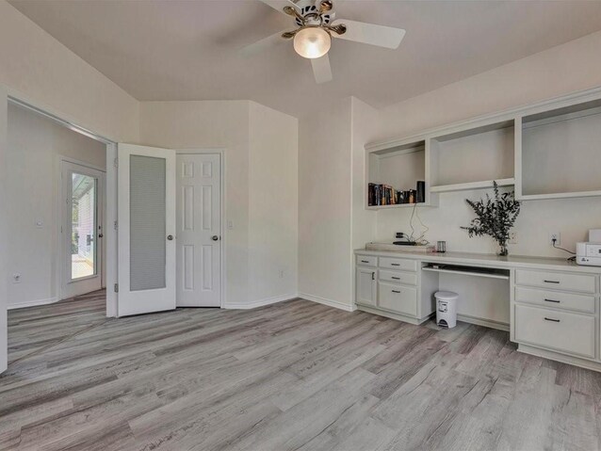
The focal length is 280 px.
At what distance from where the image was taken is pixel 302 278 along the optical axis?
422 cm

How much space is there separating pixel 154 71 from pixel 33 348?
2906mm

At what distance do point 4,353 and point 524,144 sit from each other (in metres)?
4.78

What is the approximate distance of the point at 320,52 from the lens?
6.39ft

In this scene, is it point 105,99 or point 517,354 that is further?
point 105,99

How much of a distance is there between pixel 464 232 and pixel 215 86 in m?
3.35

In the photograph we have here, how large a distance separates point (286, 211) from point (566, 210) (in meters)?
3.09

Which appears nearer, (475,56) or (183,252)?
(475,56)

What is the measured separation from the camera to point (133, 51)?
104 inches

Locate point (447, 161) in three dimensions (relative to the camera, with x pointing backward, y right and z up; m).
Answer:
(-3.27, 1.72, 0.75)

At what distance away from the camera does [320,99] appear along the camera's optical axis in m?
3.63

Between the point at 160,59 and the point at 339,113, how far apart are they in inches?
84.0

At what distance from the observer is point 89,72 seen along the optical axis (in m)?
2.91

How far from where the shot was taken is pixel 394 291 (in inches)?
125

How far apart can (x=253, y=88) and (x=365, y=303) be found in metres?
2.96

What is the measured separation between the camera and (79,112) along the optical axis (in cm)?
278

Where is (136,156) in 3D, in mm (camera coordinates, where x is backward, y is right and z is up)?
(-3428, -2013, 843)

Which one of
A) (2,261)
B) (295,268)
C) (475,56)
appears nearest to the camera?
(2,261)

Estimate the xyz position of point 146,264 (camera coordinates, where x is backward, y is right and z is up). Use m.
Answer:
(-3.47, -1.91, -0.48)

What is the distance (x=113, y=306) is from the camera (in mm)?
3358

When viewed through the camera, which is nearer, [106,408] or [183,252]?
[106,408]

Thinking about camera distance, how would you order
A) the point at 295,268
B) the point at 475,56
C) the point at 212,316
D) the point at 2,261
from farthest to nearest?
1. the point at 295,268
2. the point at 212,316
3. the point at 475,56
4. the point at 2,261

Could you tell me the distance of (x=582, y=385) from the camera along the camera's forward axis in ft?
6.30
